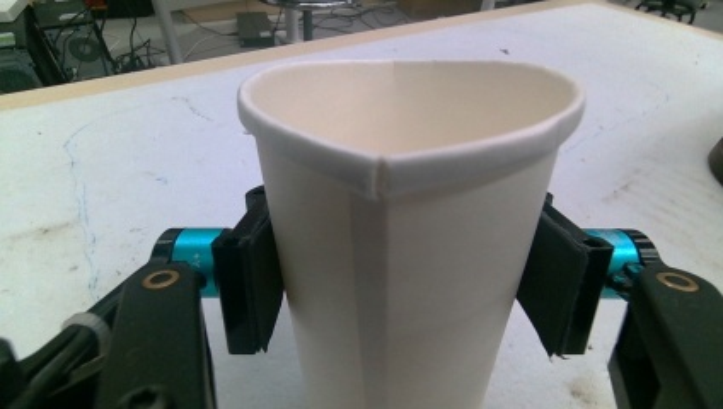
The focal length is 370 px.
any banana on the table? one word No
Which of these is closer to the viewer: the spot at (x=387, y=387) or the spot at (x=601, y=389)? The spot at (x=387, y=387), it seems.
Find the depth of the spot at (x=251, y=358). Around 12.7 centimetres.
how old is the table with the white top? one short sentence I can't tell the table's age from the photo.
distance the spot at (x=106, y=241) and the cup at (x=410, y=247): About 15.8 centimetres.
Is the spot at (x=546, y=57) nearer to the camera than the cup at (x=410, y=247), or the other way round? The cup at (x=410, y=247), I think.
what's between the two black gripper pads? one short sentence A white paper cup is between the two black pads.
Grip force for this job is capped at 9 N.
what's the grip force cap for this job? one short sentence The grip force cap is 9 N.
